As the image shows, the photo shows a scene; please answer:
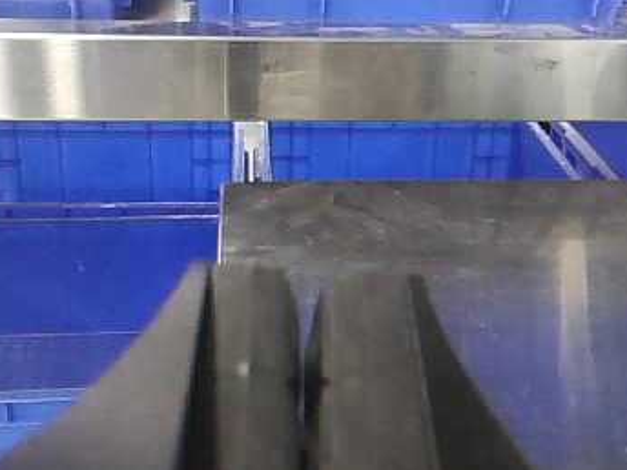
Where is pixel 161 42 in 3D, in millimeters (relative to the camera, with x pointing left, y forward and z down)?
(98, 564, -123)

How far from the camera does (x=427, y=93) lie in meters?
0.594

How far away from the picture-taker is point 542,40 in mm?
583

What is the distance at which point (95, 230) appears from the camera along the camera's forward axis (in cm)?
115.2

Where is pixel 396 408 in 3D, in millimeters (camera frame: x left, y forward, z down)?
(-8, 89, 17)

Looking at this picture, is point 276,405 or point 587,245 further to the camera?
point 587,245

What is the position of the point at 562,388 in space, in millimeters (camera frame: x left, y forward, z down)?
(-119, 449, 73)

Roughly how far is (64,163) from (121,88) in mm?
961

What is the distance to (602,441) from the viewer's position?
0.419 metres

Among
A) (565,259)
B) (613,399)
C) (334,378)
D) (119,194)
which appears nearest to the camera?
(334,378)

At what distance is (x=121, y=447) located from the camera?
7.6 centimetres

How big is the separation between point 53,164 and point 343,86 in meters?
1.015

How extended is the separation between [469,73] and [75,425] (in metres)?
0.538

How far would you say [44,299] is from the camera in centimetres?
119.2

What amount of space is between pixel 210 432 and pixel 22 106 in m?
0.535

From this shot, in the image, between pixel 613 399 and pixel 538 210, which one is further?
pixel 538 210

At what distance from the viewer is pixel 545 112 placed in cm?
61.0

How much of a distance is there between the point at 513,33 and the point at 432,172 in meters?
0.827

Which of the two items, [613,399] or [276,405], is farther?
[613,399]

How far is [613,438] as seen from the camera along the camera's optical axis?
421 millimetres

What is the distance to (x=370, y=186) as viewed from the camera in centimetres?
62.7

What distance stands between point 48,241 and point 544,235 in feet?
2.474

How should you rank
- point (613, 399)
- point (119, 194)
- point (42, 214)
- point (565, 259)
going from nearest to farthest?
point (613, 399) → point (565, 259) → point (42, 214) → point (119, 194)
